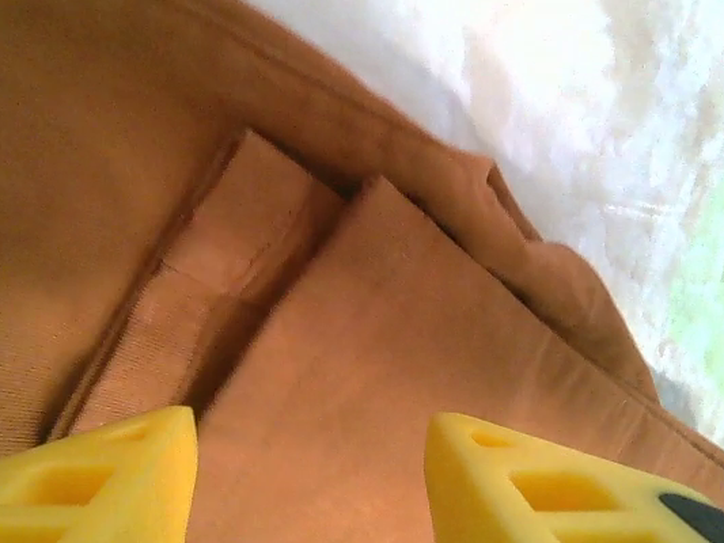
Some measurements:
Input: Along the hand's own axes, what displacement gets it to the long pants at <33, 169>?
Output: left: 6.0 centimeters, up: 3.6 centimeters and forward: 3.9 centimeters
